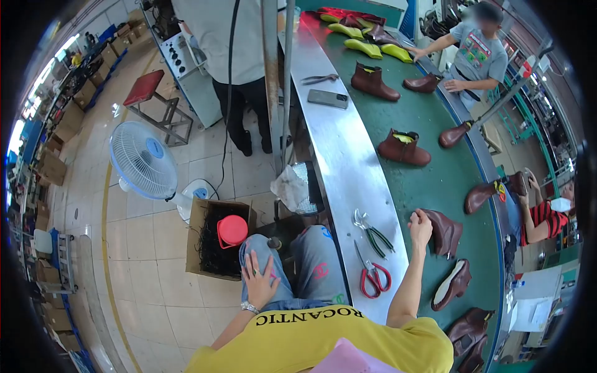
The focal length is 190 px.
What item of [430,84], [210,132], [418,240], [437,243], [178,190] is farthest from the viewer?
[210,132]

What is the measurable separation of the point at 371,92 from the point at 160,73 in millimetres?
1345

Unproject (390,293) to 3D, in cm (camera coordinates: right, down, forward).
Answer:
(29.7, 34.0, 49.8)

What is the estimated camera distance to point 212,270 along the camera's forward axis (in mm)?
1015

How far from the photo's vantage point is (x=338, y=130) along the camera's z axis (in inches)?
27.07

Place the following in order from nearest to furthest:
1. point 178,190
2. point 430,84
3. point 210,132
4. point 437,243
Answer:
point 437,243 → point 430,84 → point 178,190 → point 210,132

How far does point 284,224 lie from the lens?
1.329 m

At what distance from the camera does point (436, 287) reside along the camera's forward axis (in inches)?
20.40

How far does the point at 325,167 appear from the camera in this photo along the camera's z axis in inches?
25.36

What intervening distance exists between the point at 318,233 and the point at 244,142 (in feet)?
3.300

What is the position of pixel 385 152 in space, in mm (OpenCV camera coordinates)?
(336, -141, 687)

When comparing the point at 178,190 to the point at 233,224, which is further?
the point at 178,190

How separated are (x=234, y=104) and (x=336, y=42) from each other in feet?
2.604

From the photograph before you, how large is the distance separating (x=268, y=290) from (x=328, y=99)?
0.747 meters

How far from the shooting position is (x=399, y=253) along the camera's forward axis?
0.547 metres

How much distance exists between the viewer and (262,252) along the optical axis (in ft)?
1.814

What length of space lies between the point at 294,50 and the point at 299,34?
21.8 centimetres

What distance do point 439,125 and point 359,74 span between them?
0.525 m

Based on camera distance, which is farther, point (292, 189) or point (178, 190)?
point (178, 190)

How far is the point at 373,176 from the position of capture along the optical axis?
641mm

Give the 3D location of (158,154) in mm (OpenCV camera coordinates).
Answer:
(-616, -151, 656)

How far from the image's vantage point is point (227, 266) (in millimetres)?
1036

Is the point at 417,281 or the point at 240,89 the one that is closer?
the point at 417,281
